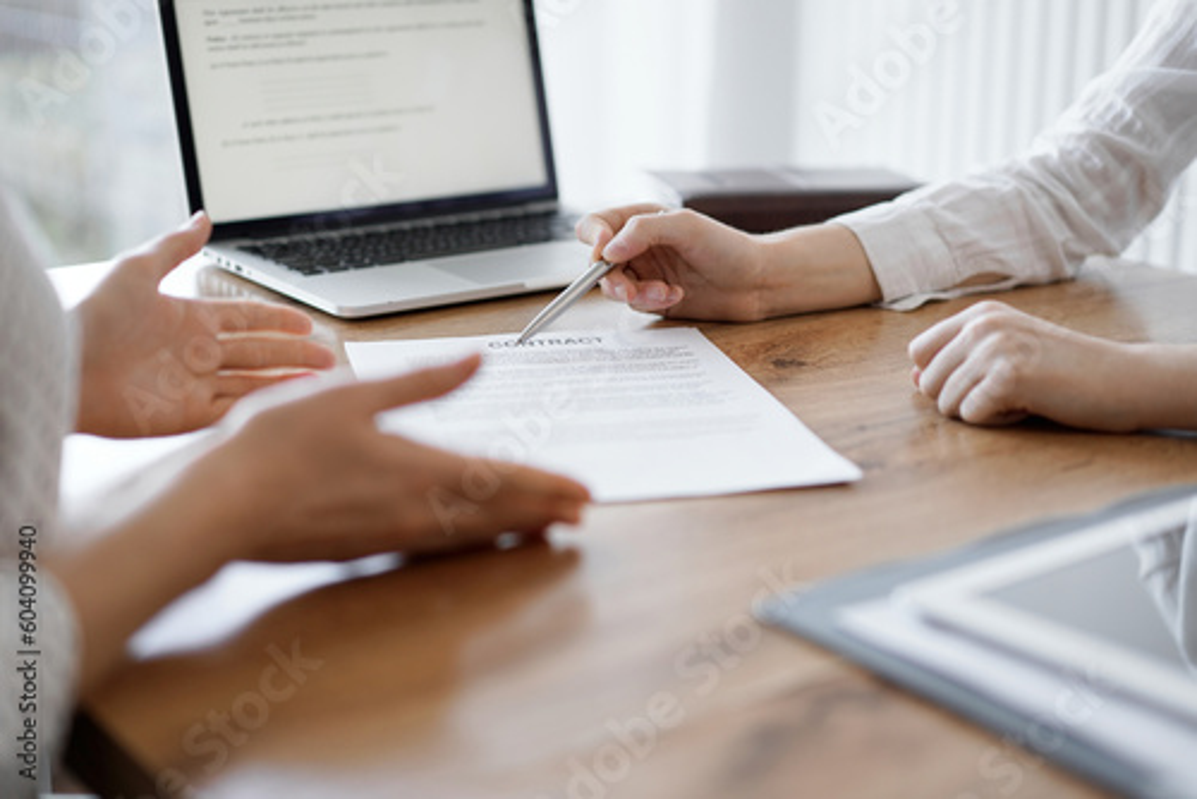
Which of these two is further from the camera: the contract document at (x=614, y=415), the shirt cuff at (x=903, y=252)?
the shirt cuff

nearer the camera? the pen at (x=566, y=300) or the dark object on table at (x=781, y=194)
the pen

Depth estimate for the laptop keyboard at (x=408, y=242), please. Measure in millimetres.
1388 millimetres

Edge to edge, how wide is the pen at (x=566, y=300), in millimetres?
9 millimetres

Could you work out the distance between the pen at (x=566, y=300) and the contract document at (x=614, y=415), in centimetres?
16.2 centimetres

